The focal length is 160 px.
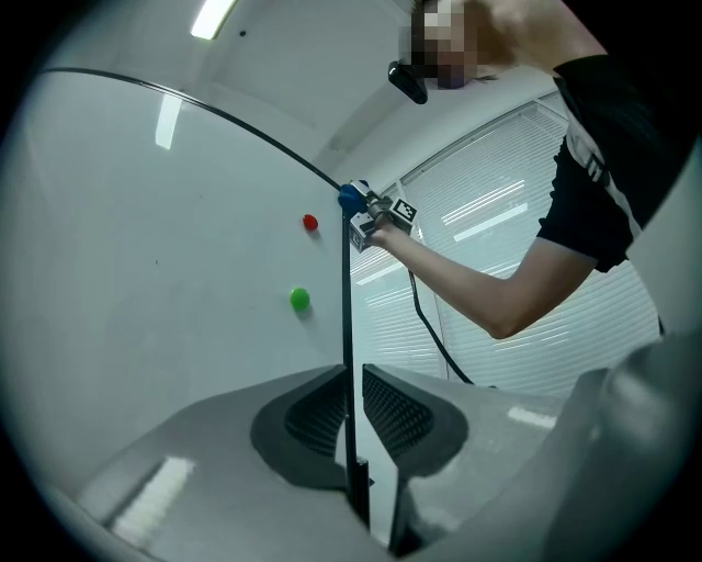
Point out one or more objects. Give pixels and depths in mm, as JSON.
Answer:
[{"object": "cloth", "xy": [352, 198], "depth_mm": 365}]

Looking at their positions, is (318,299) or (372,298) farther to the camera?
(372,298)

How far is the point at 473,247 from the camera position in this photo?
620mm

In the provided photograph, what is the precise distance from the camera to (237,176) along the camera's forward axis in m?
0.200

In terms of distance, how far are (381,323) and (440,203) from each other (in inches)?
28.39

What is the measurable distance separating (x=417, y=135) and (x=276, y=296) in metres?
1.464

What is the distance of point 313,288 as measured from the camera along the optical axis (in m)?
0.256

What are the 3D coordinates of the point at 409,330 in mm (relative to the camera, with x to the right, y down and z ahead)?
(277, 245, 758)

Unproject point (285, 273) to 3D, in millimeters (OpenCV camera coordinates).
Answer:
(-96, -9, 229)

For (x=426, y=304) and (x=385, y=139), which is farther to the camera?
(x=385, y=139)

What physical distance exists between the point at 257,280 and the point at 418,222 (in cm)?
86.8

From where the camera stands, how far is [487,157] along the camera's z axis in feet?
1.929

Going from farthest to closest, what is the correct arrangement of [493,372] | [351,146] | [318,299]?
1. [351,146]
2. [493,372]
3. [318,299]

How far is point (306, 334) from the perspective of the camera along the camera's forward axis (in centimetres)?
22.8

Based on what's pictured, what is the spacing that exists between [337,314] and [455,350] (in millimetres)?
595

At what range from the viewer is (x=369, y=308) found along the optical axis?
3.198ft

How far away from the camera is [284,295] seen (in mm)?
220

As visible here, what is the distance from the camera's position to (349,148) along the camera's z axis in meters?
1.643
